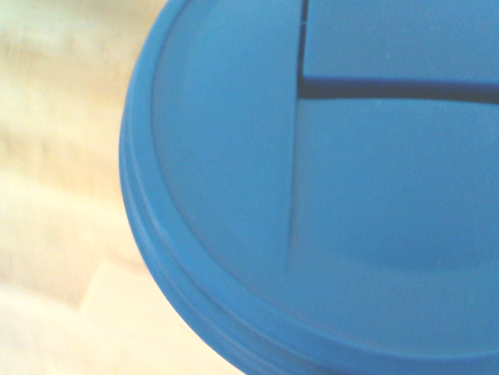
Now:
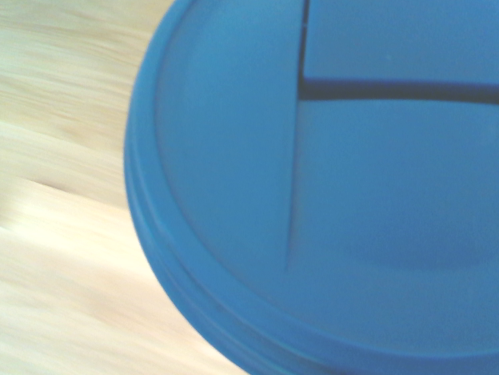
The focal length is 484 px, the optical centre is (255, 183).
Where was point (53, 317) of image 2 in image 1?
out of view
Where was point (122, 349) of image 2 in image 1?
out of view
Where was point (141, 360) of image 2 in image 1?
out of view
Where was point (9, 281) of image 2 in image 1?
out of view
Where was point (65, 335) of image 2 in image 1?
out of view
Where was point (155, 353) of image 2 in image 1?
out of view
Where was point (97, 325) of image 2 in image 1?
out of view
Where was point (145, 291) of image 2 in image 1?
out of view
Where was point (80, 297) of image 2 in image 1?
out of view
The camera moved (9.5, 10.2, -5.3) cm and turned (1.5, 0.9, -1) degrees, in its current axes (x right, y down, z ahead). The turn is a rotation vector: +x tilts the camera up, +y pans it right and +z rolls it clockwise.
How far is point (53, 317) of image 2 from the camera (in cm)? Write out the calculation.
Match in image 1: out of view, so can't triangulate
Depth by eye ≈ 43.9 cm
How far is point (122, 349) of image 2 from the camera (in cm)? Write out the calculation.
Match in image 1: out of view, so can't triangulate
Depth by eye ≈ 43.2 cm
